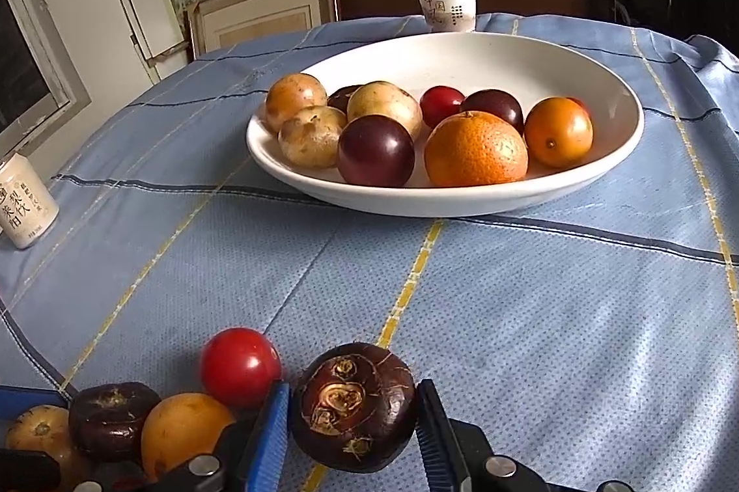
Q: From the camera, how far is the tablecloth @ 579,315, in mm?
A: approx. 145 millimeters
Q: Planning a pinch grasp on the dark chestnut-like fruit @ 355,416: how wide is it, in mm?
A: approx. 36 millimeters
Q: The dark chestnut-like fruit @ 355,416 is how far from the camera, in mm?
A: approx. 108 millimeters
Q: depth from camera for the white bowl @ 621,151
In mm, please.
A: approx. 149 millimeters
